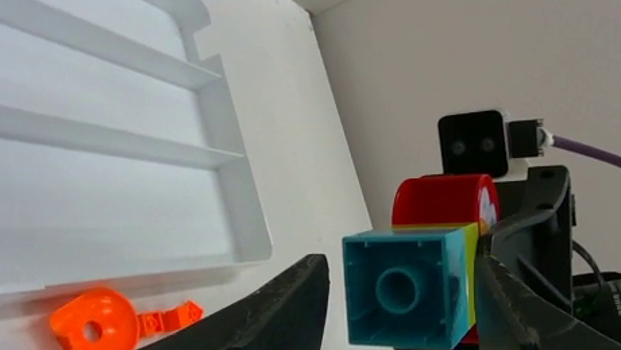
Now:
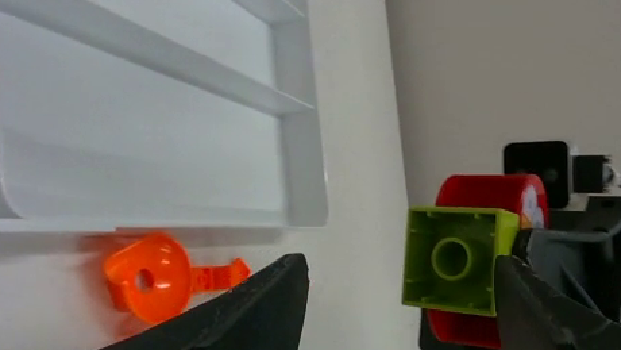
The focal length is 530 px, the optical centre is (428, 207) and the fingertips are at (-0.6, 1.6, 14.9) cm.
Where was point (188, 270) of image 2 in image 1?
[133, 318]
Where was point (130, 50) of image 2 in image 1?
[50, 138]
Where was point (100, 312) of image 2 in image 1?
out of view
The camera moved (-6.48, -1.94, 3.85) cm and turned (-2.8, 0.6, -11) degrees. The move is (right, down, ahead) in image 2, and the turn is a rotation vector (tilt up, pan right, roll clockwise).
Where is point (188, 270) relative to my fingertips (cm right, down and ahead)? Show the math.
Match in image 1: (133, 318)
Lens distortion: small
With the camera's turn undone = (133, 318) rotated by (2.8, -0.6, 11) degrees = (114, 233)
Parallax in x = 114 − 188 = -74 px
Pixels from centre = 114 − 428 = -314 px
Depth = (focal length × move right − pixels from centre × move ahead) ÷ parallax = (530 × (-6.48) − (-314) × 3.85) ÷ (-74) = (-3434.4 − (-1208.9)) ÷ (-74) = -2225.5 ÷ (-74) = 30.1 cm
Right of the camera = (x − centre x) × depth ÷ focal length = (188 − 428) × 30.1 ÷ 530 = -13.6 cm
Down from the camera = (y − centre y) × depth ÷ focal length = (270 − 207) × 30.1 ÷ 530 = 3.6 cm
From the fingertips = (right, down, depth) − fingertips = (-13.6, 3.6, 30.1) − (-0.6, 1.6, 14.9) = (-13.0, 2.0, 15.2) cm
Is that point where the fingertips would close? no
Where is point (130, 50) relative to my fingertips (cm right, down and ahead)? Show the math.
Match in image 1: (50, 138)
Lens distortion: small
With the camera's turn undone = (50, 138) rotated by (2.8, -0.6, 11) degrees = (60, 38)
Parallax in x = 60 − 130 = -70 px
Pixels from centre = 60 − 428 = -368 px
Depth = (focal length × move right − pixels from centre × move ahead) ÷ parallax = (530 × (-6.48) − (-368) × 3.85) ÷ (-70) = (-3434.4 − (-1416.8)) ÷ (-70) = -2017.6 ÷ (-70) = 28.8 cm
Right of the camera ≈ -16.4 cm
Down from the camera ≈ -8.6 cm
From the fingertips = (right, down, depth) − fingertips = (-16.4, -8.6, 28.8) − (-0.6, 1.6, 14.9) = (-15.8, -10.2, 13.9) cm
Is that point where the fingertips would close? no
